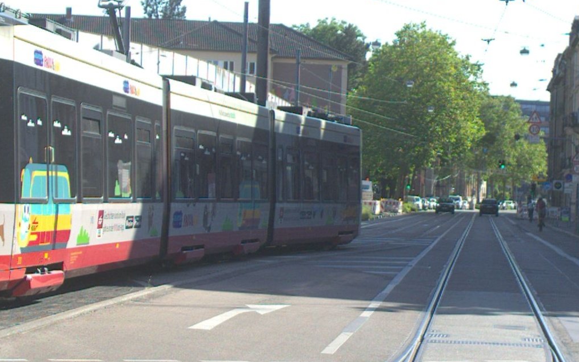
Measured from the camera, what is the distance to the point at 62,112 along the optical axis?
23.2 meters

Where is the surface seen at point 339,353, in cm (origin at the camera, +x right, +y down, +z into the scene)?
(50, 171, 1947)

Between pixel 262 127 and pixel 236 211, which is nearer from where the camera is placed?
pixel 236 211

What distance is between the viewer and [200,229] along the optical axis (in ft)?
111

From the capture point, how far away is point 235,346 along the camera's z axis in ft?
65.4

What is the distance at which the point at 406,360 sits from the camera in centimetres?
1926

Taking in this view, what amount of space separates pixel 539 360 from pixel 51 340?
497 centimetres

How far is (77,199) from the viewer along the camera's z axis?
946 inches

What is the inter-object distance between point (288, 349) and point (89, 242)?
5.52 metres

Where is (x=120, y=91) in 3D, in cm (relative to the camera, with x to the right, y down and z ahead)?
(-232, -122, 2691)

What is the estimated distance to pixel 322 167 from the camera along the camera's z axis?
154ft

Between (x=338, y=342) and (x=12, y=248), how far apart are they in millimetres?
3672

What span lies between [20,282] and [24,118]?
1795 mm

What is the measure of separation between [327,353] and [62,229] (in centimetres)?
463

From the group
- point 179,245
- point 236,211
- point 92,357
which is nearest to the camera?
point 92,357

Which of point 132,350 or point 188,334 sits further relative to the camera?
point 188,334

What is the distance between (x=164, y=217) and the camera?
30.3 m

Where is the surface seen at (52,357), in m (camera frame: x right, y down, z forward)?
(-2.11, 1.56, 17.37)

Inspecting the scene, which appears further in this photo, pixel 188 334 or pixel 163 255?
pixel 163 255

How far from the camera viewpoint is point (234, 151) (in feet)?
121

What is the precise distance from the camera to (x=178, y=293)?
28.0m

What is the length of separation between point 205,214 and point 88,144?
31.1ft

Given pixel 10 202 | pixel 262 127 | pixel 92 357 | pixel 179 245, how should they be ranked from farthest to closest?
1. pixel 262 127
2. pixel 179 245
3. pixel 10 202
4. pixel 92 357
